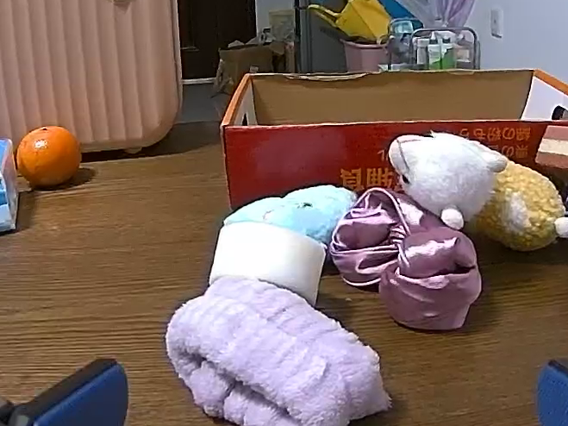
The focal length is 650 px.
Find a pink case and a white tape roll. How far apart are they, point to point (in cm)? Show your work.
Pink case: at (38, 24), depth ≈ 58.2 cm
White tape roll: at (253, 249), depth ≈ 32.7 cm
Difference across the image ≈ 32.8 cm
Depth difference = 58.2 - 32.7 = 25.5 cm
Straight-line distance = √(difference across the image² + depth difference²) = √(32.8² + 25.5²) = 41.5 cm
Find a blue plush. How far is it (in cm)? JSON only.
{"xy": [311, 210], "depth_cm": 41.3}
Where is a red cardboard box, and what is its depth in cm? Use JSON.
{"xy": [292, 133], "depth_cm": 48.3}
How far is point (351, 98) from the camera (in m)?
0.70
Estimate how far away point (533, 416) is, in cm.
27.7
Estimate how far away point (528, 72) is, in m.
0.70
